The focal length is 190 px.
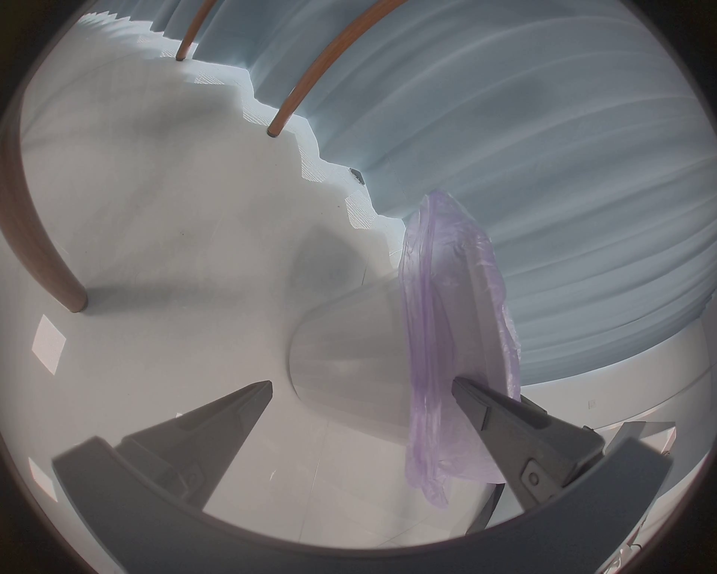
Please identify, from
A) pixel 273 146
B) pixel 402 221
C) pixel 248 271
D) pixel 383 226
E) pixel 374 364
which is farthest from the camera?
pixel 402 221

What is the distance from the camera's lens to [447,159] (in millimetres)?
333

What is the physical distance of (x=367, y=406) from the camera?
0.149 m

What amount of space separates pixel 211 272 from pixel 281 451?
24.0cm

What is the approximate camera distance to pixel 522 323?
0.737 meters

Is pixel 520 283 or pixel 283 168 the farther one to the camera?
pixel 520 283

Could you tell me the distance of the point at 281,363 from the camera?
0.235 m

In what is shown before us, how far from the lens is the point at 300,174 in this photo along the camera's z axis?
14.20 inches

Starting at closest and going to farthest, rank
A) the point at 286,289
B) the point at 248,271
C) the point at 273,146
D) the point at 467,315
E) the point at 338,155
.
the point at 467,315, the point at 248,271, the point at 286,289, the point at 273,146, the point at 338,155

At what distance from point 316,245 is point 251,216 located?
0.405 ft

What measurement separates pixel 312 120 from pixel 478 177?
42.6 centimetres

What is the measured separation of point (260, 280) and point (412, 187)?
1.208 ft

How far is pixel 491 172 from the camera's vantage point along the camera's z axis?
359 mm

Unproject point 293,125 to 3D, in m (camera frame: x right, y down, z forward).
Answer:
(-0.159, -0.400, 0.376)

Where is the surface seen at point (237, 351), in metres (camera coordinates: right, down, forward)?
(-0.141, 0.075, 0.199)

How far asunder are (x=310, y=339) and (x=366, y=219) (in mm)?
383

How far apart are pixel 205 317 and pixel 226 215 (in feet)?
0.465

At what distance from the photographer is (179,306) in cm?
16.3

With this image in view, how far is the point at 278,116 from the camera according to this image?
0.286 meters

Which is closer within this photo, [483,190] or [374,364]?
[374,364]

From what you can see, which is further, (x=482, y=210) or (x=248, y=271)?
(x=482, y=210)

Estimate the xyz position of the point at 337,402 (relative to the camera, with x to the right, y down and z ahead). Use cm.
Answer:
(-2.0, 11.4, 17.5)

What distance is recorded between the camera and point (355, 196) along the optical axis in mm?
491
